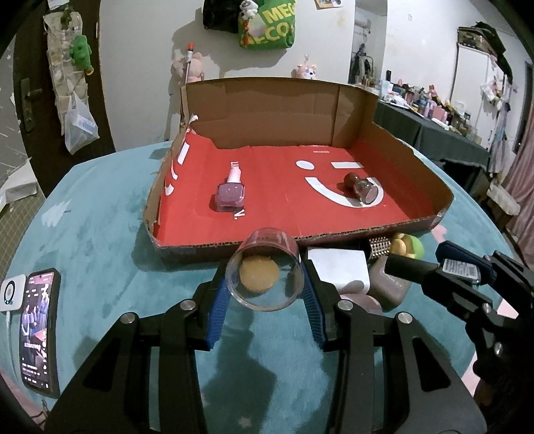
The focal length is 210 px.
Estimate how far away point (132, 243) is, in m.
0.204
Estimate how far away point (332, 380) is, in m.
0.114
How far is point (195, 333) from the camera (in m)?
0.065
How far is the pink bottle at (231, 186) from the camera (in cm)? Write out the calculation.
Actual size ~ 3.3 cm
Opposite edges: (218, 186), (244, 187)
Apparent size = sqrt((244 - 218)**2 + (187 - 186)**2) = 26 px
Depth = focal length * actual size / apparent size = 210 * 3.3 / 26 = 26.7 cm
